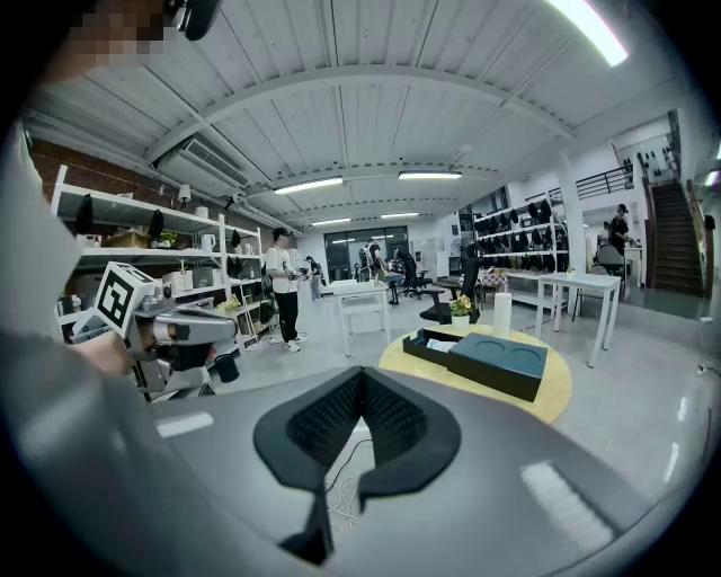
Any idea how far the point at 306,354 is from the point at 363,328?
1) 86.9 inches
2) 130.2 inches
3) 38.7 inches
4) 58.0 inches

3

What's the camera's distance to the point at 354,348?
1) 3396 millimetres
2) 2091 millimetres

2

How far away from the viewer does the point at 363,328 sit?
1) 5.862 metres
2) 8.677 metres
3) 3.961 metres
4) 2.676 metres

4

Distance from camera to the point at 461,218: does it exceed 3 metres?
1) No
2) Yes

2

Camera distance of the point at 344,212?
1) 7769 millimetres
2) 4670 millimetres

2

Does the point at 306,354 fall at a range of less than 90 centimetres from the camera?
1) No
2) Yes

1

